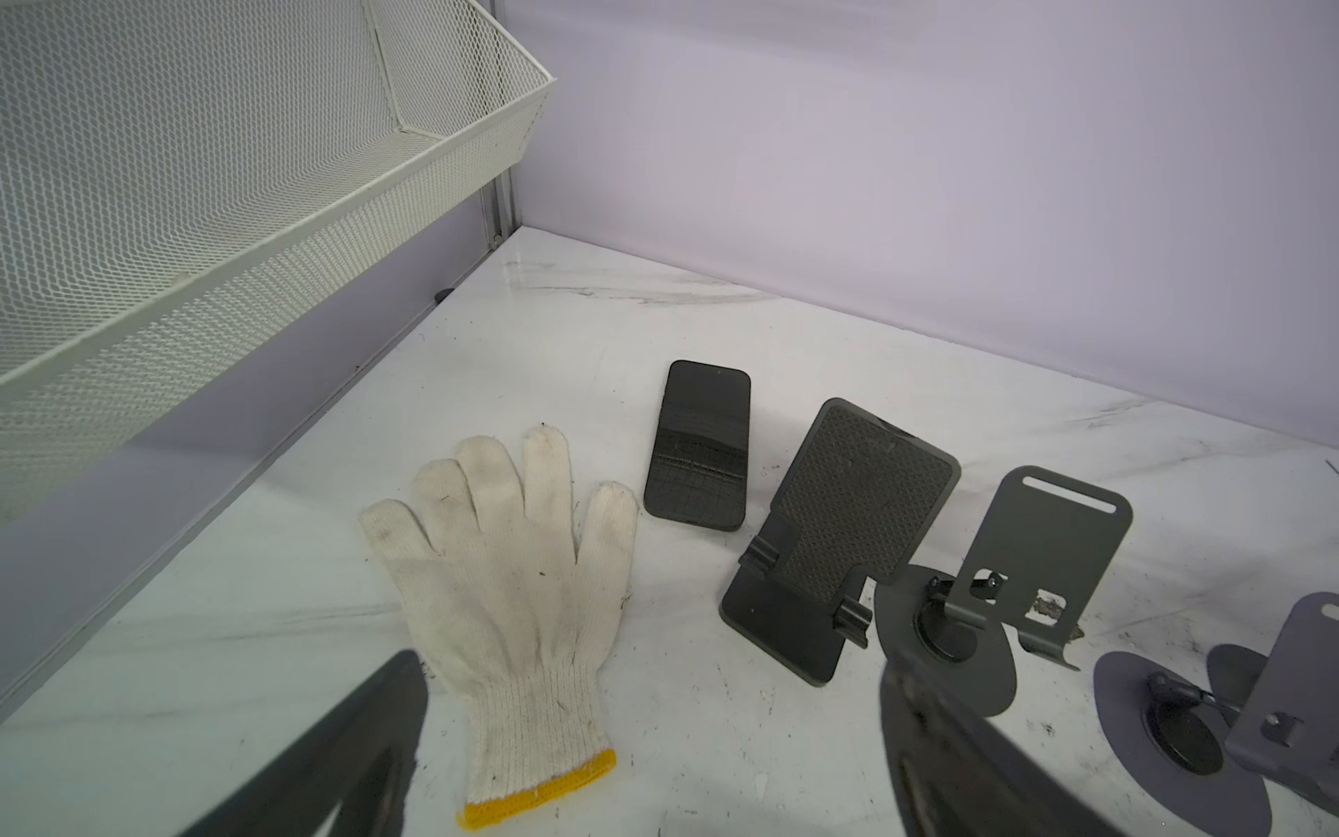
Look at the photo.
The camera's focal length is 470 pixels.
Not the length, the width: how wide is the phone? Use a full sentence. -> To fit around the phone, the fingers should spread 7.2 cm.
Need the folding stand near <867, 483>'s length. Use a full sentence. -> The estimate for the length of the folding stand near <867, 483> is 13.9 cm.
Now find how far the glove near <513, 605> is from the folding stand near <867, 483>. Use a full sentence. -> The real-world distance between the folding stand near <867, 483> and the glove near <513, 605> is approximately 20.3 cm.
